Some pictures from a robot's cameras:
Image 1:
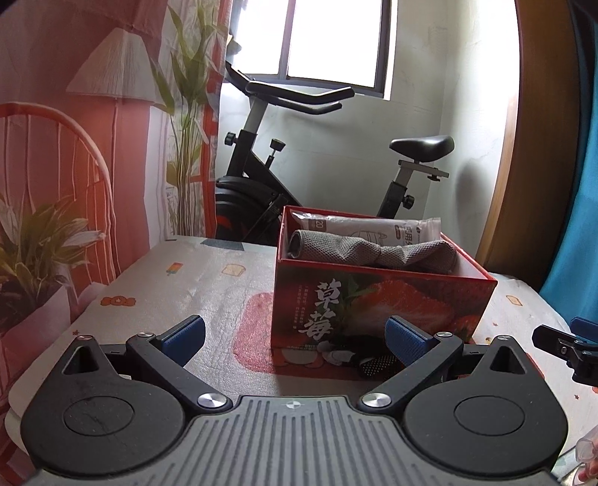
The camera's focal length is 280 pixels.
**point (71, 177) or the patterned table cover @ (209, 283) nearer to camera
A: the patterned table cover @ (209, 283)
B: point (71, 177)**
B

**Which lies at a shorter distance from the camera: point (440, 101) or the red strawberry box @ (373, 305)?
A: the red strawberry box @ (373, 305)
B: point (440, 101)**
A

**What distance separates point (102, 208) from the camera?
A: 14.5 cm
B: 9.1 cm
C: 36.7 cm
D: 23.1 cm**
C

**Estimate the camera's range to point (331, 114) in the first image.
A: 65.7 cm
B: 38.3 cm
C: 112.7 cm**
C

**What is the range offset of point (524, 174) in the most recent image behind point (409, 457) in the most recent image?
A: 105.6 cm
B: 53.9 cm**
B

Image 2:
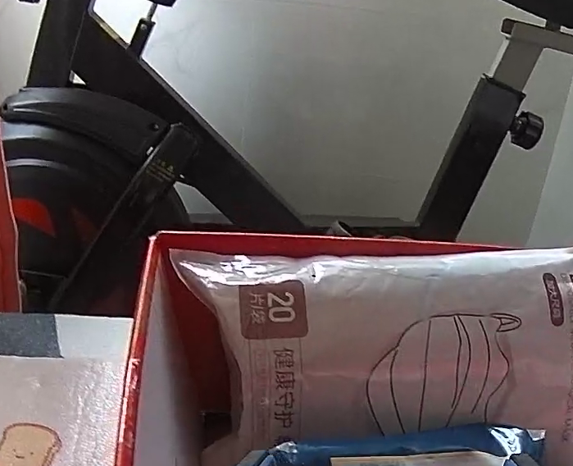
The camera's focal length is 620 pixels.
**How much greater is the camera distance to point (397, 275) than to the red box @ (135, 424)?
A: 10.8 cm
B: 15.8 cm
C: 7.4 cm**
A

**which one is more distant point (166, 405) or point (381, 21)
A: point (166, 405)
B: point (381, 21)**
B

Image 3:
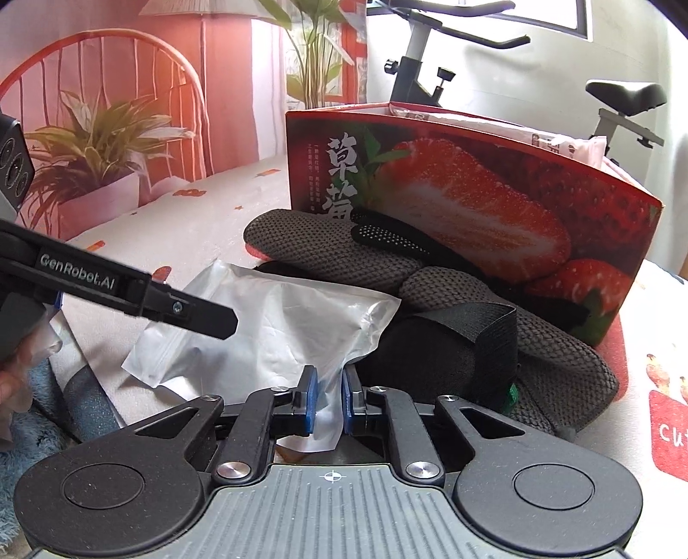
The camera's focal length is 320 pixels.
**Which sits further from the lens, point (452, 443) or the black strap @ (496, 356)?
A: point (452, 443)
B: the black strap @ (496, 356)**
B

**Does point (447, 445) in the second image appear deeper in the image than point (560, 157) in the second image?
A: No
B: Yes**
A

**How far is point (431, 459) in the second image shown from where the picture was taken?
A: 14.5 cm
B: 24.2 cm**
B

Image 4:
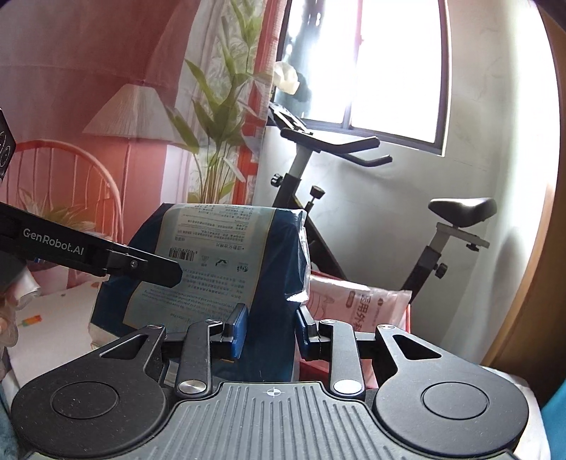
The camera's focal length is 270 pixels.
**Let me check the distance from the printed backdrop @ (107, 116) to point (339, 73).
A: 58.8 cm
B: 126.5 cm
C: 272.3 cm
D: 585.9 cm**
B

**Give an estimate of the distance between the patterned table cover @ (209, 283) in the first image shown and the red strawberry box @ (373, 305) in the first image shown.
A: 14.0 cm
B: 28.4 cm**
B

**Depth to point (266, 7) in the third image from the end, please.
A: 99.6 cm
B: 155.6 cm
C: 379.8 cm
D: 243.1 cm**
A

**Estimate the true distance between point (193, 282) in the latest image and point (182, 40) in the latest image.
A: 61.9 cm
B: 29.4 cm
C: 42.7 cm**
A

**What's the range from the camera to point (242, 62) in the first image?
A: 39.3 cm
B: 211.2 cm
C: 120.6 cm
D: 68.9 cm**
C

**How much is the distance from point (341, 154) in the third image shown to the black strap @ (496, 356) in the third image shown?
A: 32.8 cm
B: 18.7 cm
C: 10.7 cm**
B

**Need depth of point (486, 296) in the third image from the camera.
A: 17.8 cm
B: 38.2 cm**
A

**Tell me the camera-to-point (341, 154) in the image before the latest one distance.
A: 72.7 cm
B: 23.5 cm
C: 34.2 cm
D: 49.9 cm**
B

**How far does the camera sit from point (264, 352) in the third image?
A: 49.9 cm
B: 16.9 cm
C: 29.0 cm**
B

